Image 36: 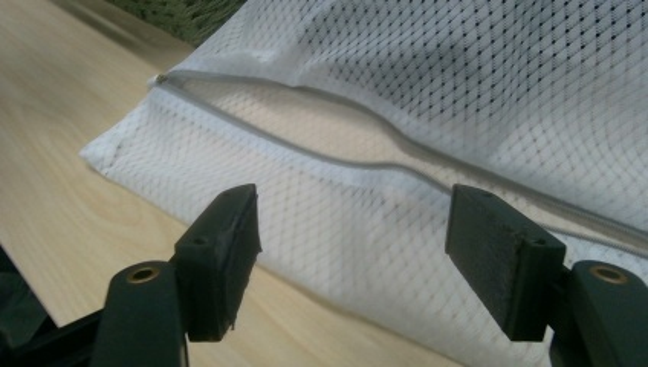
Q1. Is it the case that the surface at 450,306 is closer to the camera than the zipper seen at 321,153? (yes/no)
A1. Yes.

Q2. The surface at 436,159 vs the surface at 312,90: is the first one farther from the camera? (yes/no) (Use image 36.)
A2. No.

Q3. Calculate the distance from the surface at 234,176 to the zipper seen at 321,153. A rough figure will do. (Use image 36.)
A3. 2 in.

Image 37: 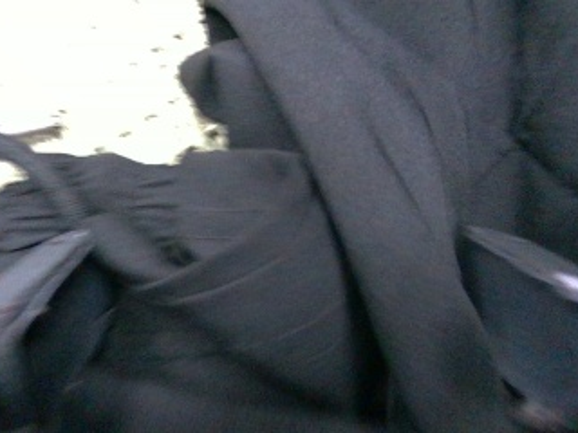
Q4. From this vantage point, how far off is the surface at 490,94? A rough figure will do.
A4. 5 in.

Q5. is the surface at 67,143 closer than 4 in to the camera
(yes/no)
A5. No.

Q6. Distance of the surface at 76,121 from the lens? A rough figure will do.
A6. 6 in.

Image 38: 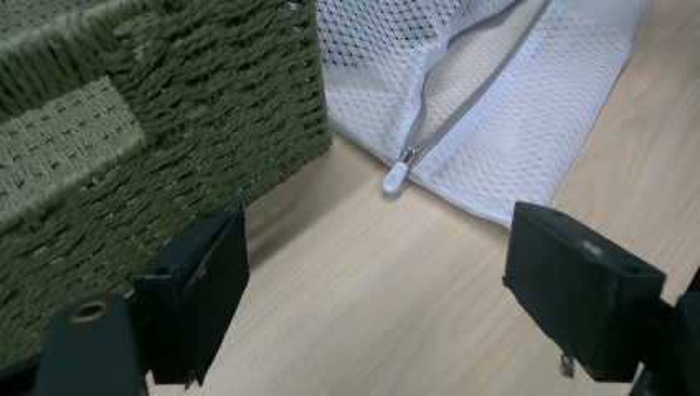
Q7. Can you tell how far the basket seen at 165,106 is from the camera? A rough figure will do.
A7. 5 in.

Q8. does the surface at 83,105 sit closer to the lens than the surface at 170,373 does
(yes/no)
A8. No.

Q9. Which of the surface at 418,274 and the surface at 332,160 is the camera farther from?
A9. The surface at 332,160.

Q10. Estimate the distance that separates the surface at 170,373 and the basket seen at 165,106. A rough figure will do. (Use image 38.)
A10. 4 in.

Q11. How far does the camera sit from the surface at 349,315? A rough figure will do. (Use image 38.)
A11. 7 in.

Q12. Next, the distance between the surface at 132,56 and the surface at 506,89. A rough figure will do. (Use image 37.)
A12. 5 in.

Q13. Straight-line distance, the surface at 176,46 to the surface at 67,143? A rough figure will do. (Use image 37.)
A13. 2 in.

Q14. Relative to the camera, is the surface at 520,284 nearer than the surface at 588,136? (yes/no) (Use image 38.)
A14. Yes.

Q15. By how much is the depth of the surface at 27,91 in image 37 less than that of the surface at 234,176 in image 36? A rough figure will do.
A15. 3 in.

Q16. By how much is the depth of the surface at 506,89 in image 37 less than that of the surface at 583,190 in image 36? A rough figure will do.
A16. 2 in.

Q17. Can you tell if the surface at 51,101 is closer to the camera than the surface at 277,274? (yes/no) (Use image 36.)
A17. No.

